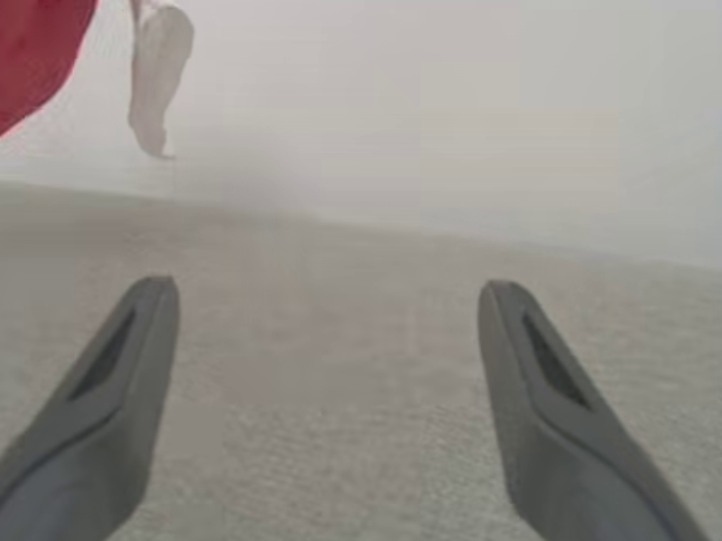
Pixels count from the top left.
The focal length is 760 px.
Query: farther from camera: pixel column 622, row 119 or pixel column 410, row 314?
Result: pixel column 622, row 119
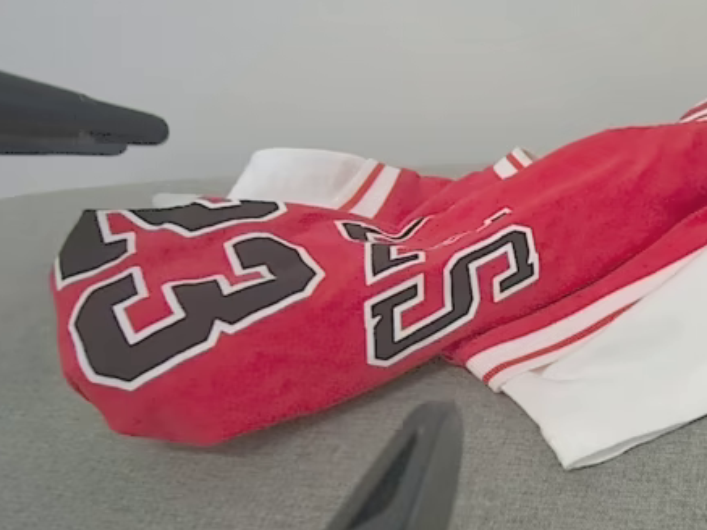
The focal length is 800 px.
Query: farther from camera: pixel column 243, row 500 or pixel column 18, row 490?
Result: pixel column 18, row 490
